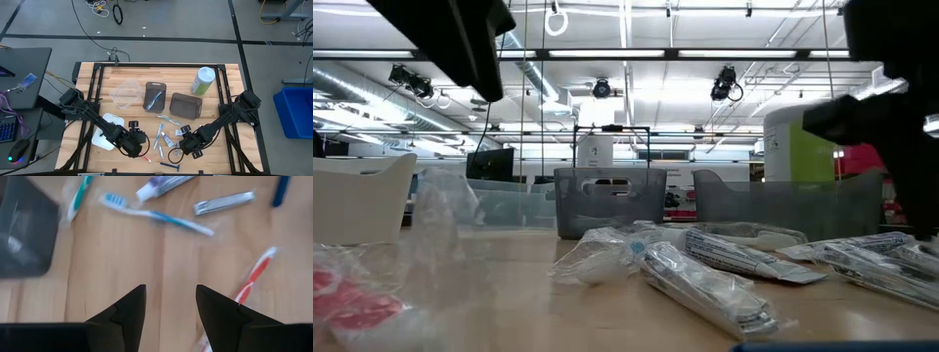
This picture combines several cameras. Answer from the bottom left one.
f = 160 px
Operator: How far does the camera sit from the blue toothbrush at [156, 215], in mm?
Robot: 212 millimeters
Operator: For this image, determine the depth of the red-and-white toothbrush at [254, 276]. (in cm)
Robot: 19.4 centimeters
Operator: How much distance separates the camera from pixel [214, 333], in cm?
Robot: 7.9 centimeters
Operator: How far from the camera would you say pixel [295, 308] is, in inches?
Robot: 7.5 inches
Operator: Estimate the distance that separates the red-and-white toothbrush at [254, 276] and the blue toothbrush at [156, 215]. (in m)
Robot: 0.146 meters
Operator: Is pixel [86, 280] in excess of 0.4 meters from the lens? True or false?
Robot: false
